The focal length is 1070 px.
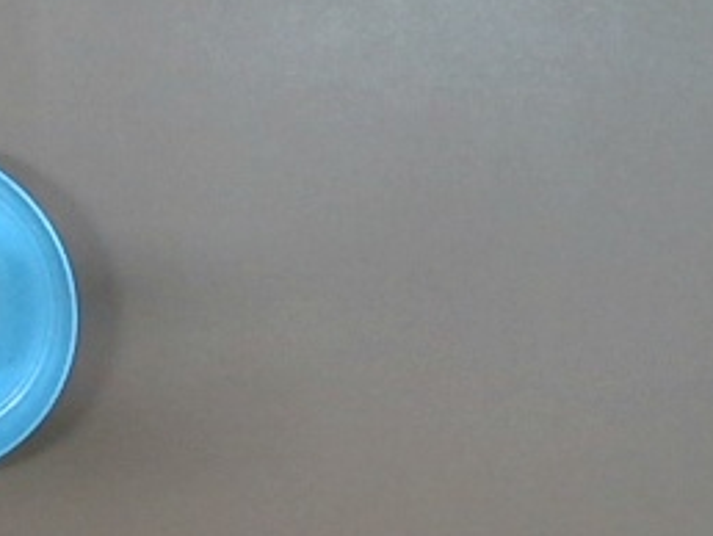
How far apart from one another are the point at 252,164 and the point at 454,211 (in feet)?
0.390

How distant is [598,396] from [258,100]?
0.867 ft

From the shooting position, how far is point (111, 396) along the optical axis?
0.618 meters

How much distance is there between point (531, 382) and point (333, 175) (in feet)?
0.556

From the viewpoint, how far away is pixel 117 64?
0.594 metres

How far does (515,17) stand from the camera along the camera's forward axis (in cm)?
61.7

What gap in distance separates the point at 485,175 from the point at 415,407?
14.1 cm

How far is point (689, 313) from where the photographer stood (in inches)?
25.66

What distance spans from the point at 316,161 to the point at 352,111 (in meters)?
0.035

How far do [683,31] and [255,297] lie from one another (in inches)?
11.16

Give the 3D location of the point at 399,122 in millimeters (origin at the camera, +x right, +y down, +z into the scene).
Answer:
(22, -82, 617)

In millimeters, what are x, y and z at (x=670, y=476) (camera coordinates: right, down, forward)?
(184, 125, 664)

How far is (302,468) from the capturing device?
0.637 metres

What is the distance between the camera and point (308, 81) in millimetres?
608

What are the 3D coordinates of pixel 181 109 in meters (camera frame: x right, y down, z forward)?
(-0.100, -0.090, 0.602)

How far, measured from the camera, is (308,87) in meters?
0.609

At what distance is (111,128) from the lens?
598mm

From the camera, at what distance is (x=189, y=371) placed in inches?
24.49
